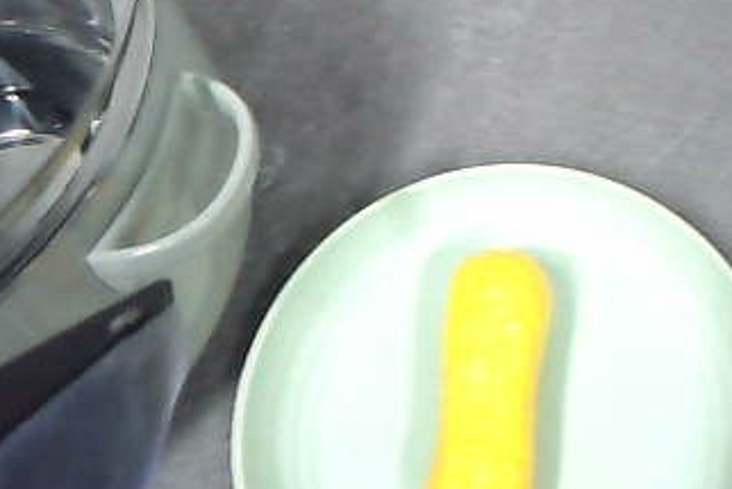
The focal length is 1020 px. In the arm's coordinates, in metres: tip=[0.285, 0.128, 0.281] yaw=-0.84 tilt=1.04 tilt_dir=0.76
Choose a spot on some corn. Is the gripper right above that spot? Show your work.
Corn: at (498, 310)
Going straight down, the gripper lands: below the image
Error right in the image ~ -0.004 m
Error up in the image ~ 0.114 m
Image right, in the arm's axes = (cos(yaw), sin(yaw)) = (cos(-0.84), sin(-0.84)) = (0.667, -0.745)
Image up, in the arm's axes = (-sin(yaw), cos(yaw)) = (0.745, 0.667)
Move = error right * image right + error up * image up = -0.004 * (0.667, -0.745) + 0.114 * (0.745, 0.667) = (0.082, 0.079) m
New position = tip + move = (0.285, 0.128) + (0.082, 0.079) = (0.367, 0.207) m
Distance to move = sqrt(0.082**2 + 0.079**2) = 0.114 m
Lined up (within 0.02 m)? 0.114 >= 0.02, so no
